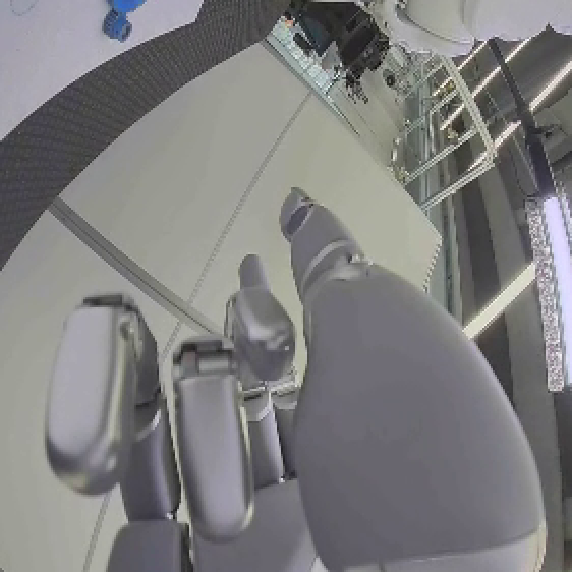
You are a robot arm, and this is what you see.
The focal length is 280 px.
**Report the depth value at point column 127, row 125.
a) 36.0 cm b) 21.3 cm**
a)

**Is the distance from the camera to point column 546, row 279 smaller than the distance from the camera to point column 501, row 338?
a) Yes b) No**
a)

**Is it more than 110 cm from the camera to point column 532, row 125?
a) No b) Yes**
a)

